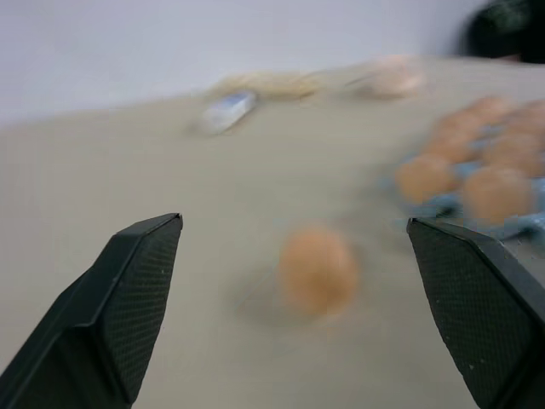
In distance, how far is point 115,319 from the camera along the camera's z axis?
61mm

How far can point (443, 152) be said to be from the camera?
0.262 meters

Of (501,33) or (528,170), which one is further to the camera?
(501,33)

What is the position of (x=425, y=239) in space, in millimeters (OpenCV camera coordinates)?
(44, 10, 94)

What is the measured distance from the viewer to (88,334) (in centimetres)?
5.6

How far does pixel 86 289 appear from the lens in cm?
6.2

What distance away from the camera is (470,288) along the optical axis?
0.235ft

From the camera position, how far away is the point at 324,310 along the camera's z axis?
0.567 feet

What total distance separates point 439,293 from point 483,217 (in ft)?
0.509

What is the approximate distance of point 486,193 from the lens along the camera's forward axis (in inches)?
8.19

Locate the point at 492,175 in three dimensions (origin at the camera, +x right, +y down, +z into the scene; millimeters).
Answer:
(142, -20, 212)

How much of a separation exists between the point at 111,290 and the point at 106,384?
18mm

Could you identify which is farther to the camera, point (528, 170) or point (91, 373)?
point (528, 170)

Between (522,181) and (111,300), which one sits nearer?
(111,300)

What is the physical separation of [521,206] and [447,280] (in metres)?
0.165

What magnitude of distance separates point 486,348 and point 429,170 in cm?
18.9

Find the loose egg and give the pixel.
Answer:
[317, 269]

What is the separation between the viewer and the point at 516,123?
1.029 feet
